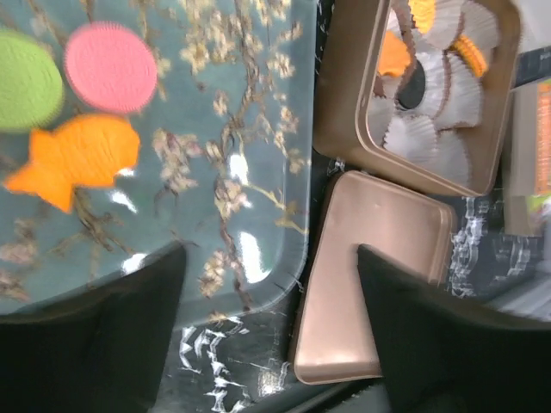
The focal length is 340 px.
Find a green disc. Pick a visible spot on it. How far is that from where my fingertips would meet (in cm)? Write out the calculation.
Where the fingertips would meet: at (272, 253), depth ≈ 14.9 cm
Green disc: at (31, 82), depth ≈ 15.6 cm
Forward = object depth - fingertip depth = 15.6 - 14.9 = 0.7 cm
Right of the fingertips ≈ -11.3 cm
Down from the fingertips ≈ -7.9 cm
Straight-line distance = sqrt(forward^2 + right^2 + down^2) = sqrt(0.7^2 + (-11.3)^2 + (-7.9)^2) = 13.8 cm
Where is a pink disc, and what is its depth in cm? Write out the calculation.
Position in the image: (109, 64)
Opposite edges: (110, 22), (110, 111)
Span in the image = 111 - 22 = 89 px
Real span ≈ 4.5 cm
Depth = focal length * real span / span in the image = 340 * 4.5 / 89 = 17.2 cm
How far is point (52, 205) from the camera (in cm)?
17.3
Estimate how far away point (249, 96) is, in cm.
22.7
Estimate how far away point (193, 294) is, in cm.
22.3
